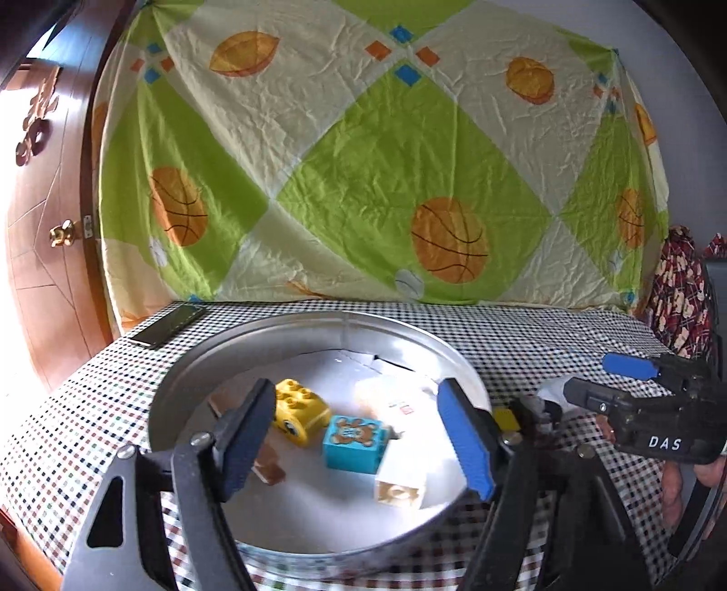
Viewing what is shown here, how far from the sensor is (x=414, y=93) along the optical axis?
0.36 m

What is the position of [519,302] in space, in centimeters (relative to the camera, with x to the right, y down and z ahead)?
(35.2, -1.9, 52.4)

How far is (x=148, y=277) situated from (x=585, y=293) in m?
1.01

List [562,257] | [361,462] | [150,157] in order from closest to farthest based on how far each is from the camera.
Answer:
[361,462], [150,157], [562,257]

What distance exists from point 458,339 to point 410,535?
0.35 m

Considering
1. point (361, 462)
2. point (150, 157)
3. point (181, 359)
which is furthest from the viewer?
point (150, 157)

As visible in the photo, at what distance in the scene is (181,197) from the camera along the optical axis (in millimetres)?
416

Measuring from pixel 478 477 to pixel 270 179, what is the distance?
0.49 meters

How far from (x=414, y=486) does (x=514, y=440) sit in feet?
0.33

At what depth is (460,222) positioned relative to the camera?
45.0 centimetres

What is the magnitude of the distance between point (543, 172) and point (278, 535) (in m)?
0.65

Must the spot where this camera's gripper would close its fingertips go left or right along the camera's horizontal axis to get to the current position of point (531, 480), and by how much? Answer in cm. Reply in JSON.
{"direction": "right", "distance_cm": 4.8}

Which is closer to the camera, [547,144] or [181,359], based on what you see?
[181,359]

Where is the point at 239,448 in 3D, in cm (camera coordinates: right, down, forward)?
(-3.7, 4.4, 7.5)

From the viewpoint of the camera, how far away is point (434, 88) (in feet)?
1.16

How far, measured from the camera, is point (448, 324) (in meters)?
0.46

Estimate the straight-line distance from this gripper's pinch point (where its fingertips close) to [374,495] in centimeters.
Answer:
10.6

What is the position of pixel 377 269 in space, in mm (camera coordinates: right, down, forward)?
(40, -76, 505)

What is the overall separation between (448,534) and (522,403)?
15.1 cm

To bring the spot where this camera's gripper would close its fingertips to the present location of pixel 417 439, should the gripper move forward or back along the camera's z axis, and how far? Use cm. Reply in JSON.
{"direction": "forward", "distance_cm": 6.6}

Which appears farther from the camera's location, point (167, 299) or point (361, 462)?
point (167, 299)

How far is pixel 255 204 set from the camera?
0.45 metres

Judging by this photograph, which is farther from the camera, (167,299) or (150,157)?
(167,299)

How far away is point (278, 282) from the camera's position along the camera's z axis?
1.670 ft

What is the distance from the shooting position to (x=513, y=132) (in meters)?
0.38

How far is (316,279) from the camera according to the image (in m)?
0.52

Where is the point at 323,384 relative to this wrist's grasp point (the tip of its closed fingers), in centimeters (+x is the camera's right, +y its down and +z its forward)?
(-3.4, 4.4, 16.0)
